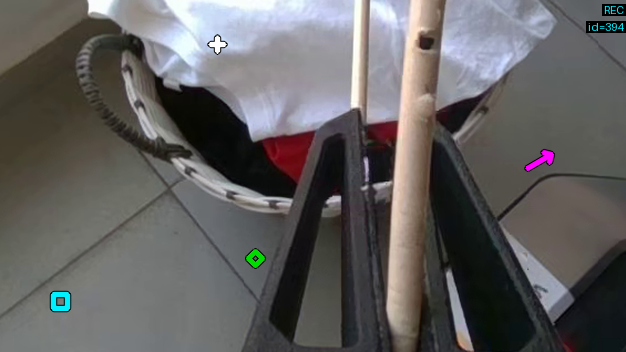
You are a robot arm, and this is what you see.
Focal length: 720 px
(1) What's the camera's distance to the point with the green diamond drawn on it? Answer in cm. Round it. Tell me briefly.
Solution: 96 cm, roughly.
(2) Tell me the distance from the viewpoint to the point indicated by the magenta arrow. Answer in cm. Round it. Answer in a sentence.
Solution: It's roughly 100 cm from the lens.
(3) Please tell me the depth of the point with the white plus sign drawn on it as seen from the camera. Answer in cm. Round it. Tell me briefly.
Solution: Maybe 63 cm.
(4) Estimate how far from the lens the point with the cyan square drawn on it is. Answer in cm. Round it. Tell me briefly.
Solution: 94 cm.
